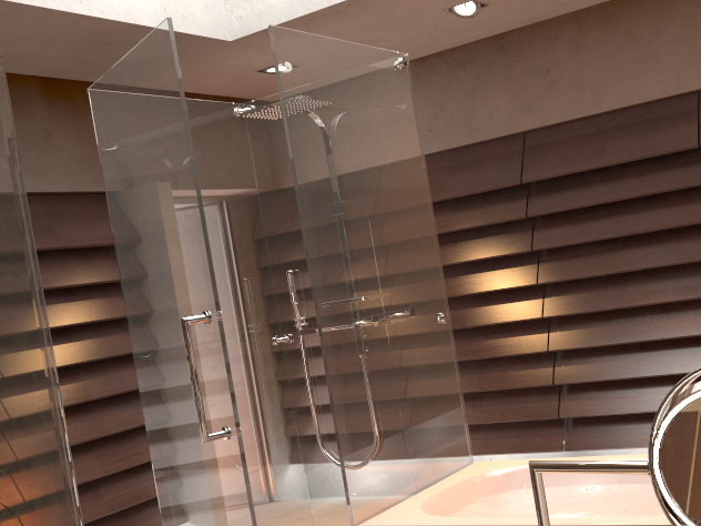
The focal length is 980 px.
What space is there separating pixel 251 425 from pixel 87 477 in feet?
3.39

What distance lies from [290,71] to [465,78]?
250cm

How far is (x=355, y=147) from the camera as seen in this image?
11.9 ft

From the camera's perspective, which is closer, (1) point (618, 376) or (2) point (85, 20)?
(2) point (85, 20)

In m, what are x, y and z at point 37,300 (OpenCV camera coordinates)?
(-0.55, 0.07, 1.75)

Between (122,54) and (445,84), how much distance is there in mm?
1992

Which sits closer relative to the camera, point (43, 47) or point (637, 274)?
point (43, 47)

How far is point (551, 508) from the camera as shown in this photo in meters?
3.39

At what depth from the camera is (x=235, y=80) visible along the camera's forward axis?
5.41 metres

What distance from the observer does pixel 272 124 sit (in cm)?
447

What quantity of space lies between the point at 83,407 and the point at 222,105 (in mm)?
1678

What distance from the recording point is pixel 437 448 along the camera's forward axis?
381 centimetres

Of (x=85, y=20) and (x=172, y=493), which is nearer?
(x=172, y=493)

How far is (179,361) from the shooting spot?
3.38m

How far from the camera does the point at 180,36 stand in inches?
173

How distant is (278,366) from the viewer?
4.48m

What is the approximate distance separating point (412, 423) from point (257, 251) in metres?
1.23

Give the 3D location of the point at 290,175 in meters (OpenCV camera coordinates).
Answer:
(-0.27, -0.39, 4.43)

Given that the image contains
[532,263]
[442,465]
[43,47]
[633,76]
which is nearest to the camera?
[442,465]

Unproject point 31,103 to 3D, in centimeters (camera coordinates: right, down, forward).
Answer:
(-157, -78, 495)

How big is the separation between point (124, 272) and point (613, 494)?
197 cm

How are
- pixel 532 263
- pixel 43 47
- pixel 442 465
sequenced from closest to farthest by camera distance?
pixel 442 465
pixel 43 47
pixel 532 263

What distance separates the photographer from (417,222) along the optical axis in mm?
3933
